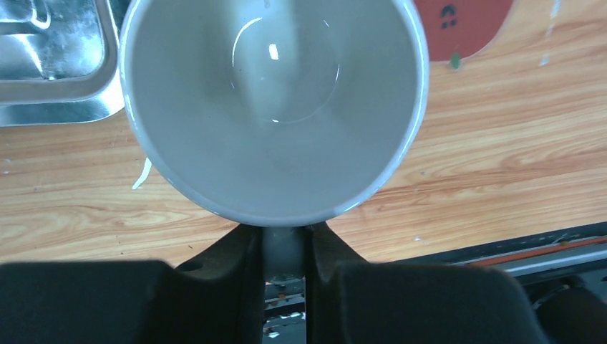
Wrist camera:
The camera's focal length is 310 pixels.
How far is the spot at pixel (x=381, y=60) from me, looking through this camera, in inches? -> I'd say 4.3 in.
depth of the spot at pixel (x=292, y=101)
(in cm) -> Depth: 16.5 cm.
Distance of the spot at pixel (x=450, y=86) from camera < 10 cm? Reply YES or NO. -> NO
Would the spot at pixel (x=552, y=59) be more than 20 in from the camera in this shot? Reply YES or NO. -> NO
